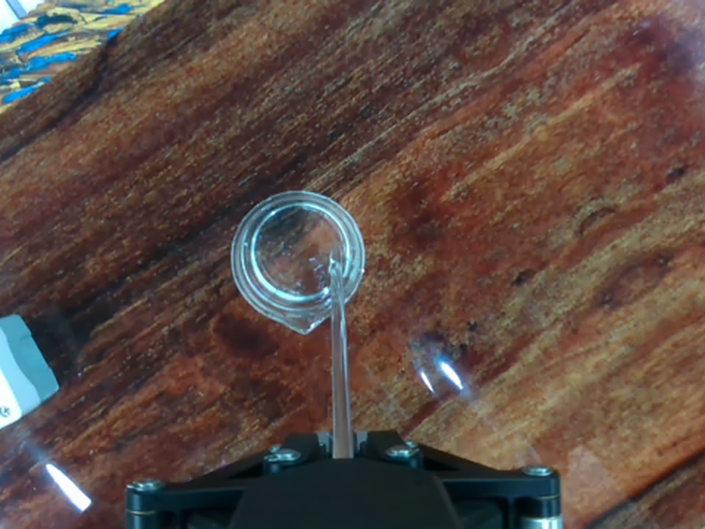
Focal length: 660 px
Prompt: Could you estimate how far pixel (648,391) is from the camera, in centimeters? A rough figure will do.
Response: 56 cm.

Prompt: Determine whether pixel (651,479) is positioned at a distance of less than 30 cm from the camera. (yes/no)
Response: No.

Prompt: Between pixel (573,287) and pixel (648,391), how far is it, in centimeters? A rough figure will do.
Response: 11 cm.

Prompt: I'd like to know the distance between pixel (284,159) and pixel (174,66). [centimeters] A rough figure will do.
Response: 11 cm.

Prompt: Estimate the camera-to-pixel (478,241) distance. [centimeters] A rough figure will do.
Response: 54 cm.

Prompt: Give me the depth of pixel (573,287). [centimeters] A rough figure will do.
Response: 55 cm.

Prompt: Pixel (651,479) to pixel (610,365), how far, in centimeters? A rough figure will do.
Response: 11 cm.

